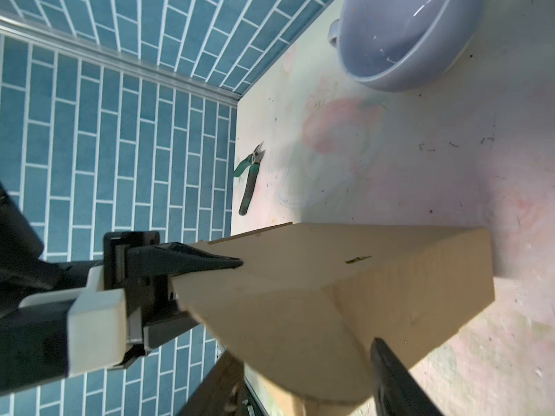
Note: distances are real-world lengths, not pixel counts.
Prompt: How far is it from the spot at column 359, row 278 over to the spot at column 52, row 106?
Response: Roughly 81.9 cm.

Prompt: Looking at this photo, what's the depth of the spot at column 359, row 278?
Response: Roughly 10.8 cm.

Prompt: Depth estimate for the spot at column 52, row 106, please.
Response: Roughly 63.0 cm.

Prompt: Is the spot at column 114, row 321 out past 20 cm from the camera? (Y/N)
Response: N.

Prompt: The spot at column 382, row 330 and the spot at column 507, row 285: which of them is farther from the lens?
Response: The spot at column 507, row 285.

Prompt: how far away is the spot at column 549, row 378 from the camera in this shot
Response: Roughly 13.9 cm.

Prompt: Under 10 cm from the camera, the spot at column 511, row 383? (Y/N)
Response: N.

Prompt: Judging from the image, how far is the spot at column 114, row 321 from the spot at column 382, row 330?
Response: Roughly 13.8 cm.

